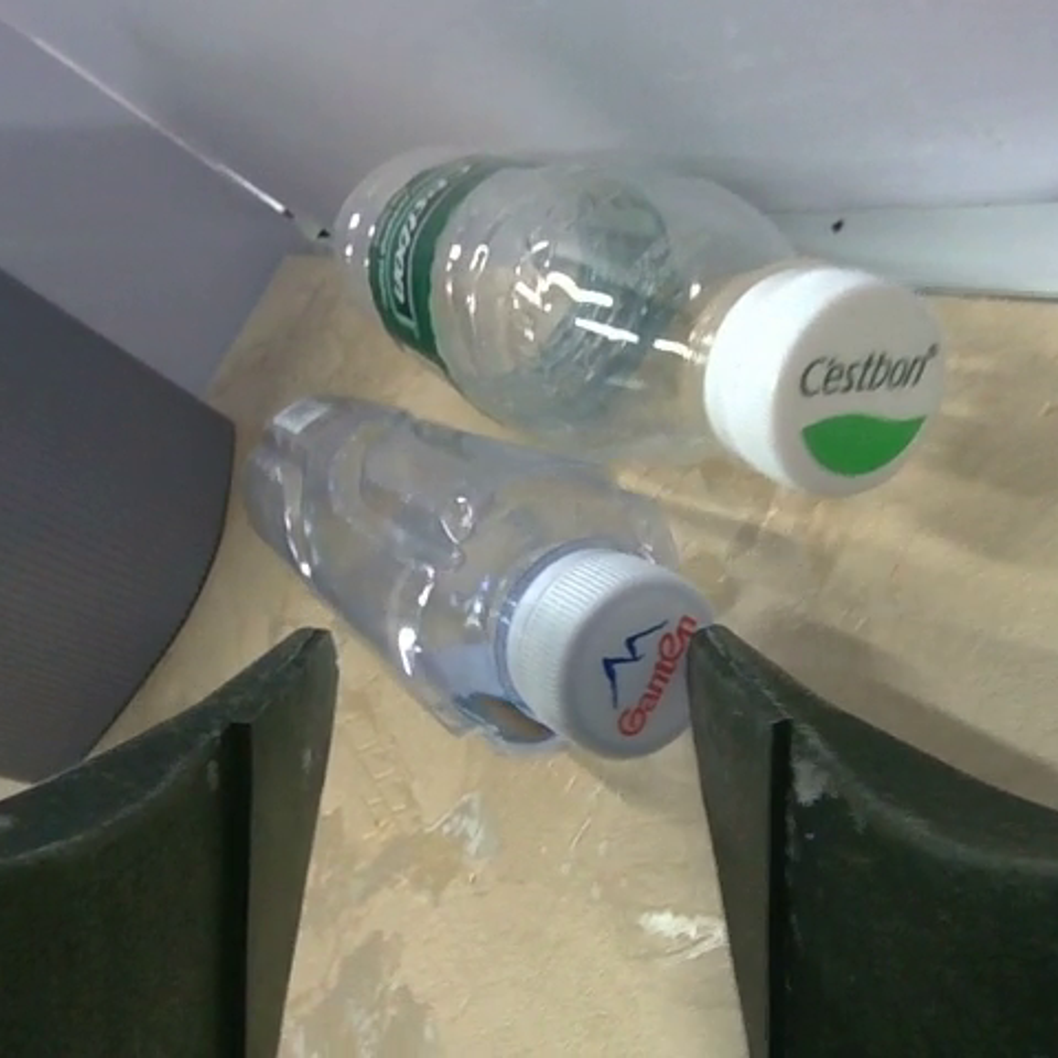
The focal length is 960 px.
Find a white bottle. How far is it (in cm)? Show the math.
Location: (596, 287)
Edges: (614, 456), (660, 173)
Size in pixels = sqrt((660 - 614)^2 + (456 - 173)^2) = 287 px
Actual size: about 5.5 cm
Depth = focal length * actual size / size in pixels = 960 * 5.5 / 287 = 18.4 cm
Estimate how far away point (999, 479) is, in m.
0.15
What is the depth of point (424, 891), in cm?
21.0
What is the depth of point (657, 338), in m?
0.16
